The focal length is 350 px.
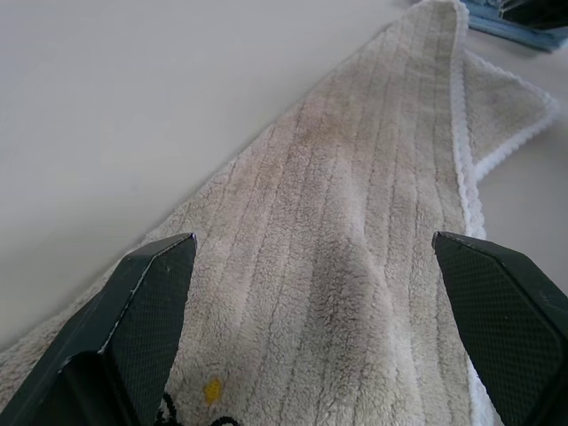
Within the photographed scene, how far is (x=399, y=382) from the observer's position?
0.11 metres

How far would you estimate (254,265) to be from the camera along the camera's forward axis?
0.13 m

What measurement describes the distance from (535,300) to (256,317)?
0.08 m

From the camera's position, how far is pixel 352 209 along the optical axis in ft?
0.49

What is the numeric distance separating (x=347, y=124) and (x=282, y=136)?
4.1 centimetres

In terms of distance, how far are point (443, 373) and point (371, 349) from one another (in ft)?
0.09

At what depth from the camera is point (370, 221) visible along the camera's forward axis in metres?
0.15

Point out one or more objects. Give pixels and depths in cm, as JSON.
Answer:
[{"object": "towel", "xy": [355, 223], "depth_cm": 14.4}]

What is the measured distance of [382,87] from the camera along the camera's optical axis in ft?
0.75

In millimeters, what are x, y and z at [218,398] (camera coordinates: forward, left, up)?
(103, 19, -54)

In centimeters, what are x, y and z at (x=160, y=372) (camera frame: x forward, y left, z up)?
(7.4, 2.6, -3.4)

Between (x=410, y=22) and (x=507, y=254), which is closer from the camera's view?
(x=507, y=254)

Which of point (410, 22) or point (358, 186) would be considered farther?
point (410, 22)

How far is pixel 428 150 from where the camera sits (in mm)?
189

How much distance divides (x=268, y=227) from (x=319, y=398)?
64mm

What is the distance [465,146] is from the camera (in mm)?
196

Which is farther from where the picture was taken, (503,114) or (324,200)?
(503,114)

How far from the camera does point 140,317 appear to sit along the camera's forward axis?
66 millimetres
